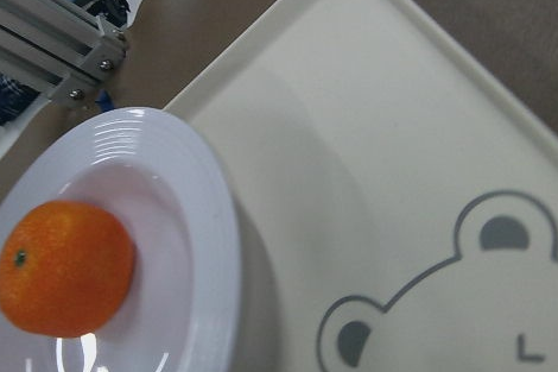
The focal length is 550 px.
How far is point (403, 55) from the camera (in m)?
0.26
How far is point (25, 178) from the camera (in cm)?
35.9
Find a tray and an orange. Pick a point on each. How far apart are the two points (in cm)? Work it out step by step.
Tray: pixel (435, 250), depth ≈ 21.2 cm
Orange: pixel (65, 259), depth ≈ 27.4 cm
Offset in the image plane ≈ 16.4 cm
Depth offset = 27.4 - 21.2 = 6.2 cm
Distance = sqrt(offset in the image plane^2 + depth offset^2) = sqrt(16.4^2 + 6.2^2) = 17.5 cm
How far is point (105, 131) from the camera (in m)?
0.33
